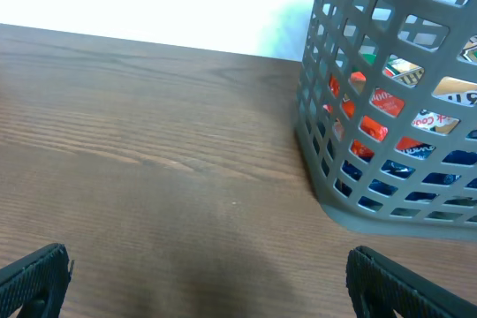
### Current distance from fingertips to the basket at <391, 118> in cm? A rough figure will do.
17 cm.

